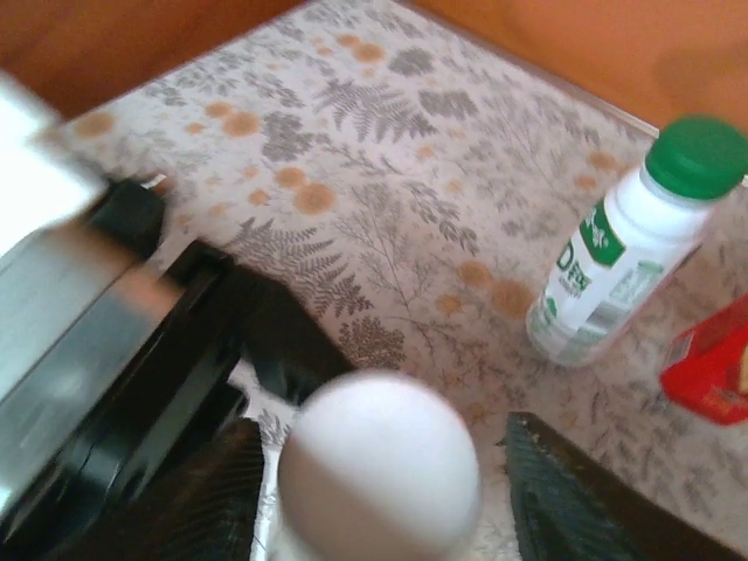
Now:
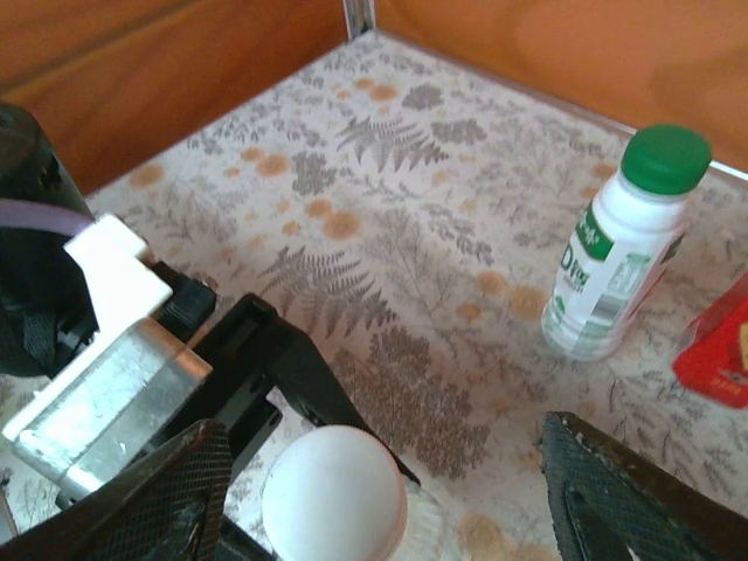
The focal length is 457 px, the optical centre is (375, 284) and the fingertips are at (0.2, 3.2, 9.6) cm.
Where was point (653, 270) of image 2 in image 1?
[664, 281]
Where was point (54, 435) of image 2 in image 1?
out of view
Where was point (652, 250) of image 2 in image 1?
[667, 260]
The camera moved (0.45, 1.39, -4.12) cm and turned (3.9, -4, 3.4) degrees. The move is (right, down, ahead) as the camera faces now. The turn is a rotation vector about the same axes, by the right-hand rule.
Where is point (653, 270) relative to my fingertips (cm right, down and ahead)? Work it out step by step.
Match in image 1: (664, 281)
Lens distortion: small
With the camera's turn undone = (664, 281) rotated by (-3.9, 4, -3.4) degrees = (711, 294)
Disparity in x = 711 − 653 = 58 px
Pixels from centre = 711 − 375 = 336 px
Depth = (focal length × move right − pixels from centre × move ahead) ÷ disparity = (457 × 0.45 − 336 × (-4.12)) ÷ 58 = (205.65 − (-1384.32)) ÷ 58 = 1589.97 ÷ 58 = 27.4 cm
Right of the camera ≈ 16.9 cm
Down from the camera ≈ -0.9 cm
From the fingertips = (right, down, depth) − fingertips = (16.9, -0.9, 27.4) − (0.2, 3.2, 9.6) = (16.7, -4.1, 17.8) cm
Between the fingers? no
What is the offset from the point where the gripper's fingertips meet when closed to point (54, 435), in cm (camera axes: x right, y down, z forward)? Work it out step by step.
Match in image 1: out of view, so can't triangulate
Depth ≈ 10.2 cm
Right of the camera = (x − centre x) × depth ÷ focal length = (54 − 375) × 10.2 ÷ 457 = -7.2 cm
Down from the camera = (y − centre y) × depth ÷ focal length = (435 − 284) × 10.2 ÷ 457 = 3.4 cm
From the fingertips = (right, down, depth) − fingertips = (-7.2, 3.4, 10.2) − (0.2, 3.2, 9.6) = (-7.4, 0.2, 0.6) cm
Between the fingers? no
